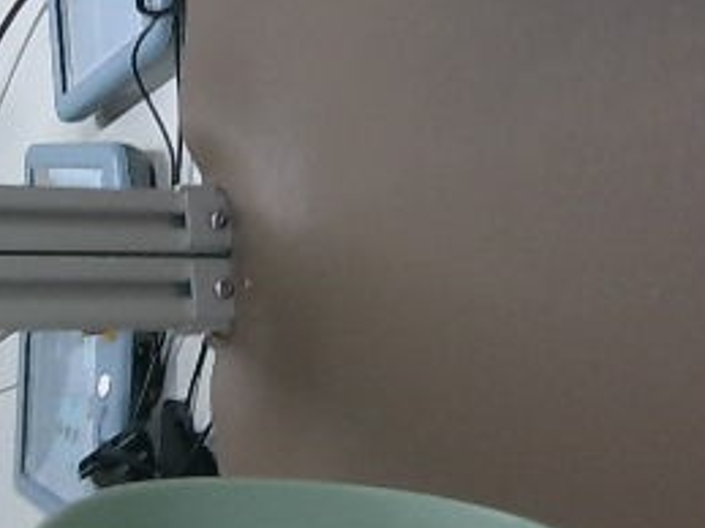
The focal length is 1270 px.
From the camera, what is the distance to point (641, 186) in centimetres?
39.7

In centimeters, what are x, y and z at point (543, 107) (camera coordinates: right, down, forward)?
(6.4, -5.3, 43.1)

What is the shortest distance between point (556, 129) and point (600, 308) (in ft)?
0.200

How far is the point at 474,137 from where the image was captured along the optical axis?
462mm

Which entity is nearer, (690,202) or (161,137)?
(690,202)

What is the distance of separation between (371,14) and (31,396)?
26.31 inches

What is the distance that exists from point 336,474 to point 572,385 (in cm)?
14.3

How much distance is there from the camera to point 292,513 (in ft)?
0.612

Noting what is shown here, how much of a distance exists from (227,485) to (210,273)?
41.7 cm

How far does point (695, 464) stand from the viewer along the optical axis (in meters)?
0.383

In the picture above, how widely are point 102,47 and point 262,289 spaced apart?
42.0 centimetres

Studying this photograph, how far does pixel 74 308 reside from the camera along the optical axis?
22.18 inches

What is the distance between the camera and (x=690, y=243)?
382 millimetres

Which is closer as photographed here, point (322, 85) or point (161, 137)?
point (322, 85)

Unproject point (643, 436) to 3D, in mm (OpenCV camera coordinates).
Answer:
(87, 51, 399)

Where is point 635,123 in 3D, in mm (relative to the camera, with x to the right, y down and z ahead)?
(86, -43, 398)

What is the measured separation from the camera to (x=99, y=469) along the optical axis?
0.851 meters

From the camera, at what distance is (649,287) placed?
0.396 meters

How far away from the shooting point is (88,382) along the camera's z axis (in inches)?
38.36

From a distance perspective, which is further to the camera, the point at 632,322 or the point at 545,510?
the point at 545,510

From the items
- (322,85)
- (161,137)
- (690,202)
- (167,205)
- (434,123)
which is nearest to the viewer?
(690,202)

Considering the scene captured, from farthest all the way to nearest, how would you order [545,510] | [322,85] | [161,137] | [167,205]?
[161,137], [167,205], [322,85], [545,510]

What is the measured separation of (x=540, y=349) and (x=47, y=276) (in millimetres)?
231
